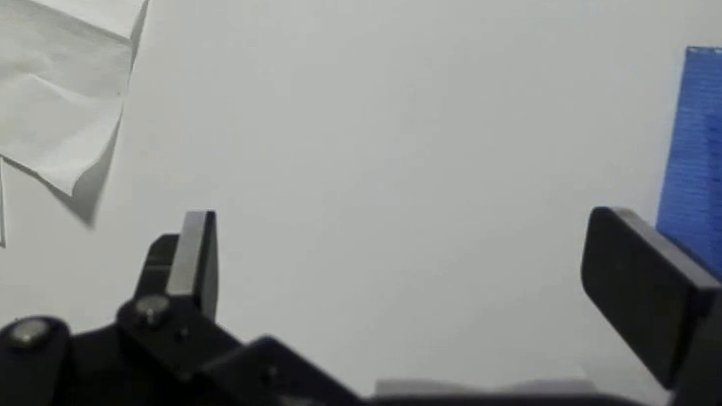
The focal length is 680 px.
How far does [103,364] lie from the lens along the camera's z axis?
0.355ft

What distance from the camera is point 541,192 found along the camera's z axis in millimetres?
258

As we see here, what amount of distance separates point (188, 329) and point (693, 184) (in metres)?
0.193

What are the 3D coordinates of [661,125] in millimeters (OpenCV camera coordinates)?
(99, -27, 242)

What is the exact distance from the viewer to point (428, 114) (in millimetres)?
264

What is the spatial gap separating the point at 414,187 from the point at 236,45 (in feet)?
0.317

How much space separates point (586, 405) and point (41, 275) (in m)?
0.322

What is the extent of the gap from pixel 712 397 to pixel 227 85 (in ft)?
0.756

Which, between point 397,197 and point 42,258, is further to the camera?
point 42,258

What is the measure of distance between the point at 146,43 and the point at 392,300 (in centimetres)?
15.8

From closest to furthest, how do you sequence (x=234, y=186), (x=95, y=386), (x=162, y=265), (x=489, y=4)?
(x=95, y=386)
(x=162, y=265)
(x=489, y=4)
(x=234, y=186)

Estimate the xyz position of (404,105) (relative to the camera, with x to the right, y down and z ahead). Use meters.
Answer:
(0.017, -0.038, 0.266)

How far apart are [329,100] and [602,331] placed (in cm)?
13.3

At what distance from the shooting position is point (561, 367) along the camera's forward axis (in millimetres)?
270

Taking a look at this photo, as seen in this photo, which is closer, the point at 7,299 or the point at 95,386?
the point at 95,386

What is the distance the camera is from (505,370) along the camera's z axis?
277 millimetres

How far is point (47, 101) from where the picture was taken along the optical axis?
0.318 m

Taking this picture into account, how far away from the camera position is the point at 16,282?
1.152 feet

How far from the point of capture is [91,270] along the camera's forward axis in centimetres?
33.2

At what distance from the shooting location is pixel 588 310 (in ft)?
0.864

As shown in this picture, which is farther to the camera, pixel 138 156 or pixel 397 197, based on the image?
pixel 138 156

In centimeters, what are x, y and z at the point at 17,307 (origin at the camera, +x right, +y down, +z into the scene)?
(-18.9, 5.9, 35.5)

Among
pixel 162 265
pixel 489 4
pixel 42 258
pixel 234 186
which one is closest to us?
pixel 162 265
